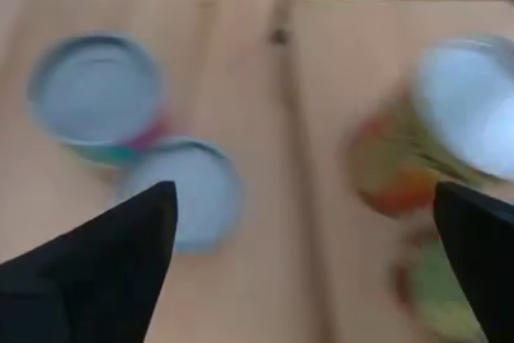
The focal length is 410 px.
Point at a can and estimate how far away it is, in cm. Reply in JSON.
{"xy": [94, 83], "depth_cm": 21.4}
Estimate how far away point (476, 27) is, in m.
0.31
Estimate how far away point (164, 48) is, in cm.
31.1
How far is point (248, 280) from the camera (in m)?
0.27
